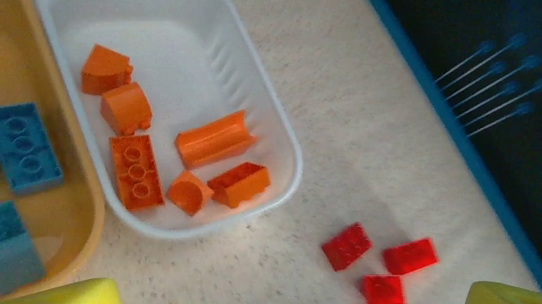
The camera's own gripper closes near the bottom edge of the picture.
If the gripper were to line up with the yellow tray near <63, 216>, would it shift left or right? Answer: Left
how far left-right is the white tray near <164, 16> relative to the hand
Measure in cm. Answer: 13.4 centimetres to the left
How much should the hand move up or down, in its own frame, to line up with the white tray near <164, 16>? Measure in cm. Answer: 5.2 centimetres up
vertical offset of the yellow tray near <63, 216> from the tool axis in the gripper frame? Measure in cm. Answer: 7.6 centimetres down
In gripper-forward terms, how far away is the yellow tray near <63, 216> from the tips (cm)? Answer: 14.6 centimetres
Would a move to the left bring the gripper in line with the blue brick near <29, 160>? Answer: Yes
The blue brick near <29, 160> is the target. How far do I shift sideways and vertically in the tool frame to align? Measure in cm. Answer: 18.8 centimetres to the left, then 3.2 centimetres down
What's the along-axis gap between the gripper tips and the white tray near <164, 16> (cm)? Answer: 32.2 centimetres
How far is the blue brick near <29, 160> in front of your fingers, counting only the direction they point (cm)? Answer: 15.2 centimetres
